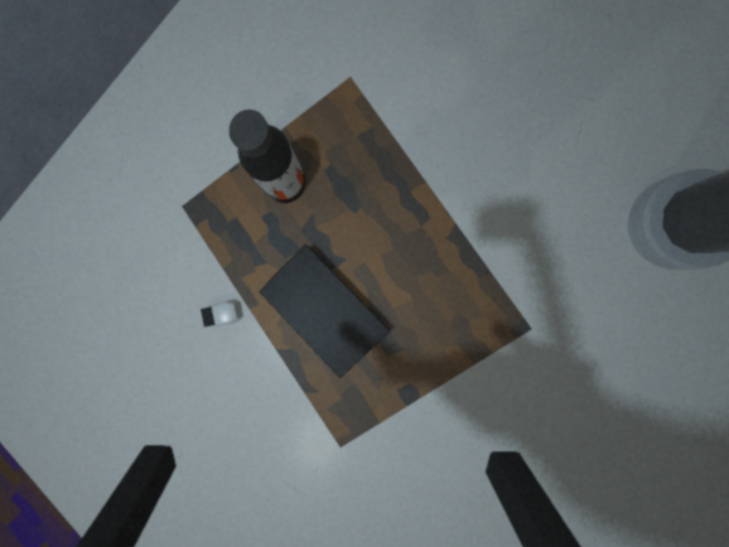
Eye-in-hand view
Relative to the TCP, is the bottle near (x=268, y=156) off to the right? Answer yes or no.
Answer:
no
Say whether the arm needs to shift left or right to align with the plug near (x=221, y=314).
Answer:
left
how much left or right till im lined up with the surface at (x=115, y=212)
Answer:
25.6 centimeters to the left
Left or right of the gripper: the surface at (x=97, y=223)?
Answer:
left
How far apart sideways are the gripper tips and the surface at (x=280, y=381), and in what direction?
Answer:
5.5 centimeters to the left
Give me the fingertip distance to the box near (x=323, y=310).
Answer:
~21.6 centimeters
